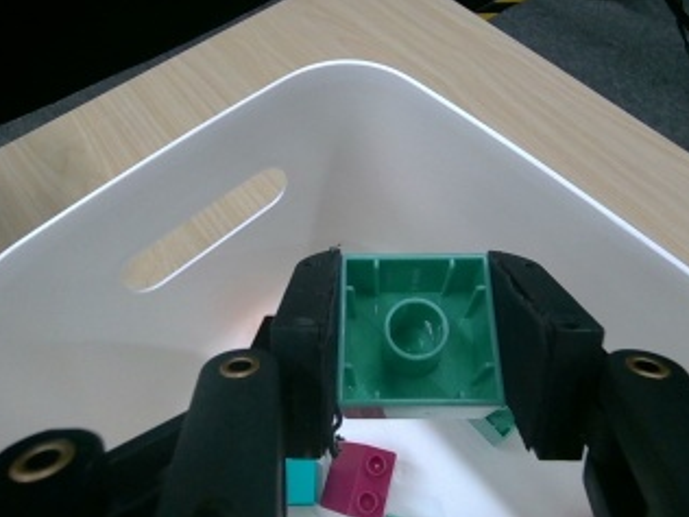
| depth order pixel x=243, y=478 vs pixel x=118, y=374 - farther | Pixel x=118, y=374. |
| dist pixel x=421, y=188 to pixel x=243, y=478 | 18 cm. |
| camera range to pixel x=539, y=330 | 7 cm. |
